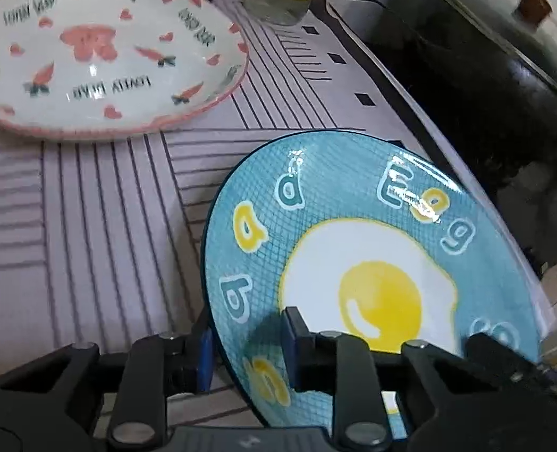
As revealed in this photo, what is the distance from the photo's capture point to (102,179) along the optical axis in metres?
0.193

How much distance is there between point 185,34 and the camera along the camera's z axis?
0.891 ft

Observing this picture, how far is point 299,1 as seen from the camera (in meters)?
0.340

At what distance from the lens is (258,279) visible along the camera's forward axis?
17.6cm

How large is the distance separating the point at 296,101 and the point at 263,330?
0.186 m

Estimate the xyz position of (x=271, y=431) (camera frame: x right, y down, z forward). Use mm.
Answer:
(-1, 35, 62)

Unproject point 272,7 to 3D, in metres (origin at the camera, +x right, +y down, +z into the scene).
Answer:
(-0.002, -0.210, 0.342)

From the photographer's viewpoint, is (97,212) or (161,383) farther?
(97,212)

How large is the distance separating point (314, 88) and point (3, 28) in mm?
246

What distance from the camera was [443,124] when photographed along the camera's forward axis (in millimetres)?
368

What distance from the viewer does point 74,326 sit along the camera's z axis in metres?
0.148

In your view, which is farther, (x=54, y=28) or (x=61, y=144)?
(x=54, y=28)

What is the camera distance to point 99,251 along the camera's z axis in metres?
0.171

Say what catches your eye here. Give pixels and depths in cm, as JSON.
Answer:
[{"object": "blue egg plate", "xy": [376, 238], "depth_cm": 21.9}, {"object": "pink carrot plate", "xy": [98, 57], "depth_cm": 23.6}]

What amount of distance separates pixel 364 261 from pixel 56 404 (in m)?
0.172

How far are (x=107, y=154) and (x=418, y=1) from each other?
0.375m

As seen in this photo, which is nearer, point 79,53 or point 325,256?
point 325,256

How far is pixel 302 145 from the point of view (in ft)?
0.707
